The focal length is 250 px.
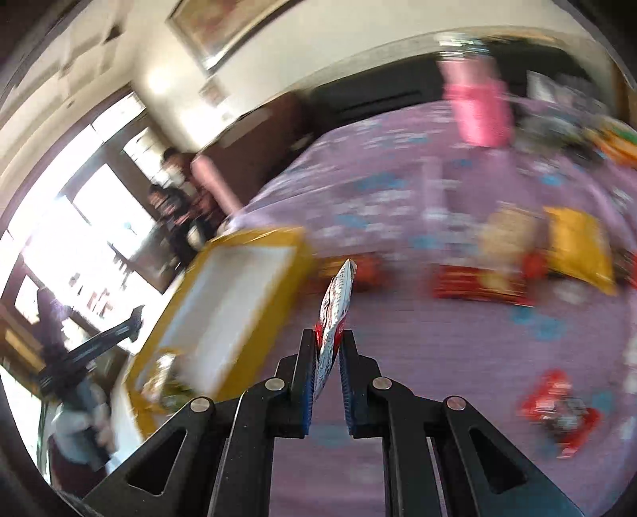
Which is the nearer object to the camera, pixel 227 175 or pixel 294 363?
pixel 294 363

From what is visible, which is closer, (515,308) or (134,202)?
(515,308)

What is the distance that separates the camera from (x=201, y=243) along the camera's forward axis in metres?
1.79

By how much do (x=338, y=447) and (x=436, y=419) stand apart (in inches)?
4.77

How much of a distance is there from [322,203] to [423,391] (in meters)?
0.29

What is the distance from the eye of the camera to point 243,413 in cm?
6.0

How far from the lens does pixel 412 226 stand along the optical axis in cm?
25.2

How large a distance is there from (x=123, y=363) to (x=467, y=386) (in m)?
3.28

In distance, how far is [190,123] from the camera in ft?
7.37

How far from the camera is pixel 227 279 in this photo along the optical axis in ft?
1.18

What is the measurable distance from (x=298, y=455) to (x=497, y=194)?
32.2cm

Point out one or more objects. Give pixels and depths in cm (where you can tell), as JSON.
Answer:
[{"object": "yellow bag", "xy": [577, 247]}, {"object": "purple flowered cloth", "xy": [458, 358], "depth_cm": 15.1}, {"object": "pink bottle", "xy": [478, 107], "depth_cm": 23.1}, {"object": "box", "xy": [255, 239], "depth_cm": 34.0}]

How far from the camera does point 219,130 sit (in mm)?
2217

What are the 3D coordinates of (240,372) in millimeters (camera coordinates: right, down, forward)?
(-78, 91, 205)

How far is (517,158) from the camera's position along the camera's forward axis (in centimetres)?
22.9

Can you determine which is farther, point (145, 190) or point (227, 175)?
point (145, 190)

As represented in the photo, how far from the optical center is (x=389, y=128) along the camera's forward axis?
47.1 centimetres

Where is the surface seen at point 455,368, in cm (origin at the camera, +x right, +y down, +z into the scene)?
(9.3, 6.7, 14.7)
